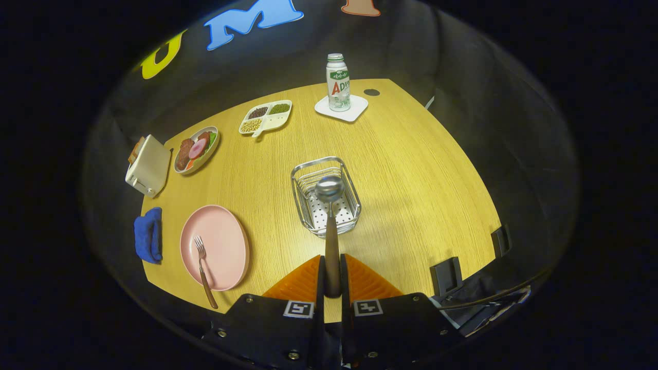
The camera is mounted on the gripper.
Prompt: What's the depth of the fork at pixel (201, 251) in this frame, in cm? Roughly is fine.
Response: 25 cm

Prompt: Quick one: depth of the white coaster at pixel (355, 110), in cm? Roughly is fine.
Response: 42 cm

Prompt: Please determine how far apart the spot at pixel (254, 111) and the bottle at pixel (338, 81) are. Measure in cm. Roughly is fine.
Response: 32 cm

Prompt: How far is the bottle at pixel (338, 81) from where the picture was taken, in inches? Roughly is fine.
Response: 13 in

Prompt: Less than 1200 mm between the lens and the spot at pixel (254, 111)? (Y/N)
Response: Y

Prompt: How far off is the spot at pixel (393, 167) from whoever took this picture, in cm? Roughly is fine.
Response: 33 cm

